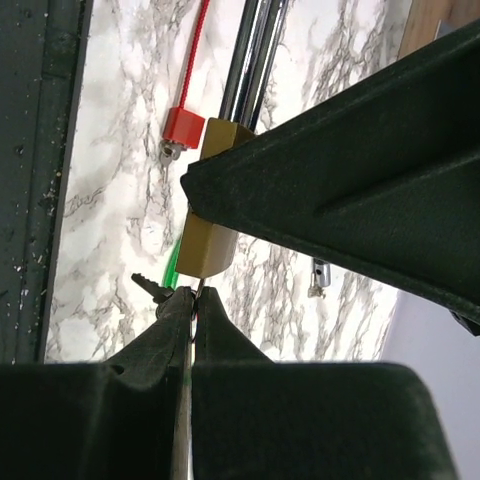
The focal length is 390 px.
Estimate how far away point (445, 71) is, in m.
0.082
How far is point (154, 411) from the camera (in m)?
0.049
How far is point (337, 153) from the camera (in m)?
0.094
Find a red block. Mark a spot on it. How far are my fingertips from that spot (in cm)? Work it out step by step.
Where the fingertips would meet: at (198, 294), depth ≈ 14.9 cm
Red block: at (184, 125), depth ≈ 36.5 cm
Ahead = object depth − fingertip depth = 36.5 − 14.9 = 21.6 cm
Right of the fingertips ≈ -2.2 cm
Down from the fingertips ≈ -12.8 cm
Straight-line distance = √(ahead² + right² + down²) = √(21.6² + (-2.2)² + (-12.8)²) = 25.2 cm
